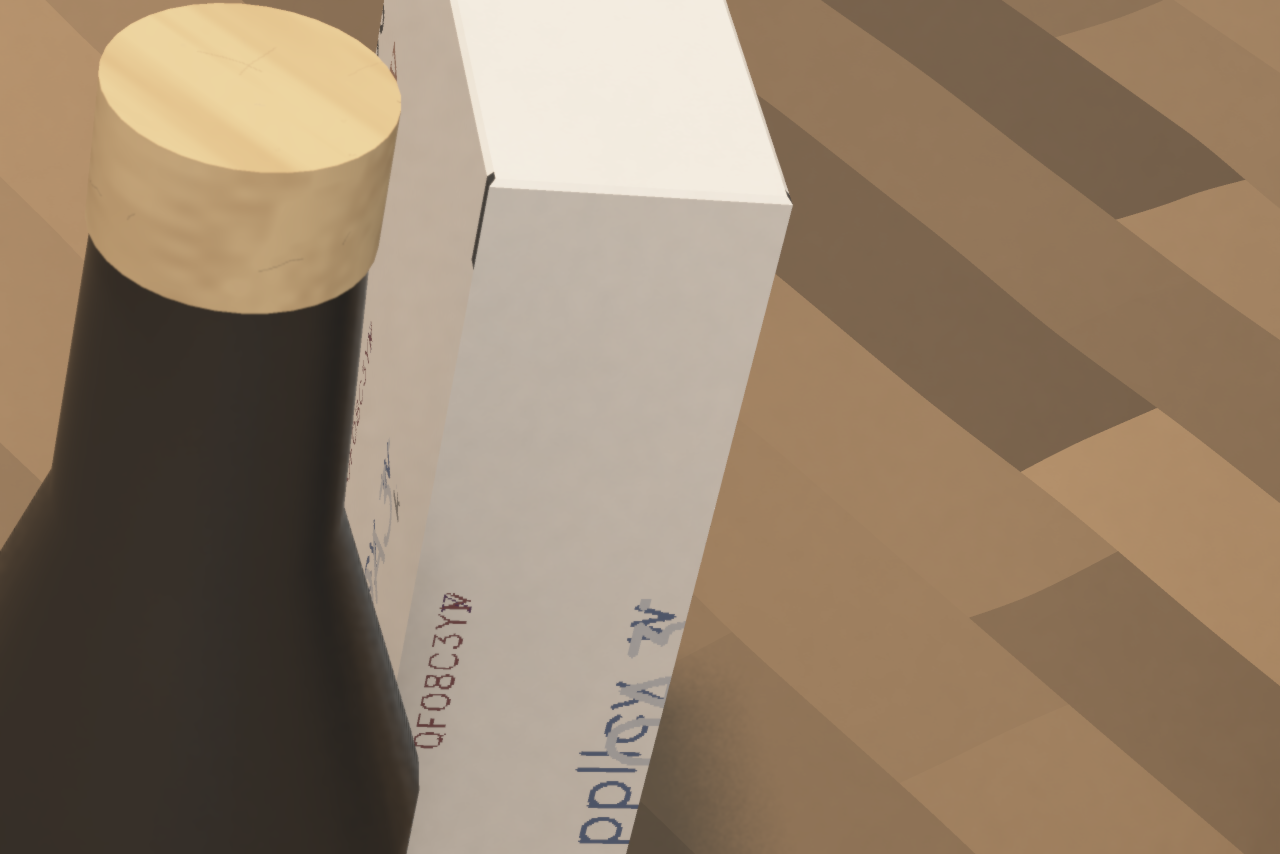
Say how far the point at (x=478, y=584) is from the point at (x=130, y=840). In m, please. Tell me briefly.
Straight line: 0.117 m.
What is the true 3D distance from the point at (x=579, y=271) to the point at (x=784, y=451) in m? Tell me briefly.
~0.247 m
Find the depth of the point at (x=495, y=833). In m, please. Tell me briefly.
Estimated at 0.501 m.
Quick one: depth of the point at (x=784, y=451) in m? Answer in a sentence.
I'd say 0.678 m.
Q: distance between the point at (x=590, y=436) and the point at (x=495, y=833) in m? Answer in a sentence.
The distance is about 0.078 m.
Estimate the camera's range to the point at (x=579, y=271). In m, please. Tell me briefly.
About 0.435 m from the camera.
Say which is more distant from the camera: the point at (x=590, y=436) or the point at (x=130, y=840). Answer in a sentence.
I'd go with the point at (x=590, y=436).
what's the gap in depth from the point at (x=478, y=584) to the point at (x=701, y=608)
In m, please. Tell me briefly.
By about 0.168 m.
